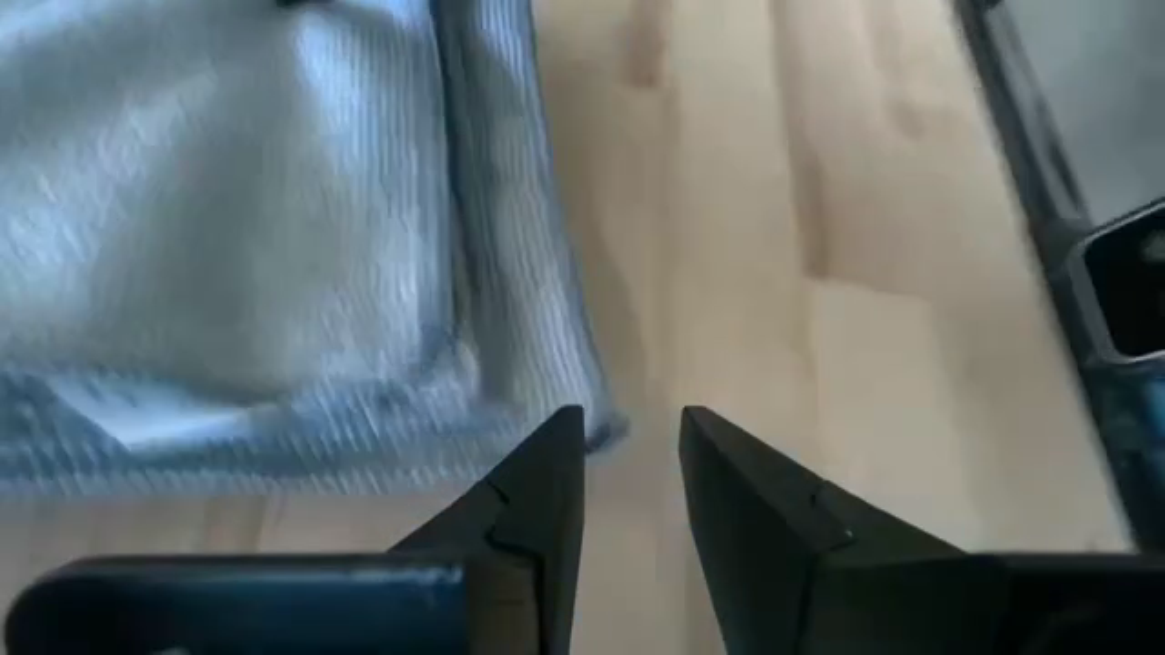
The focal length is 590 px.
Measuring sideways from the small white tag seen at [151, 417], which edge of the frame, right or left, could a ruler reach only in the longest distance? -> right
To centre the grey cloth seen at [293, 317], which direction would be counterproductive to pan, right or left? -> right
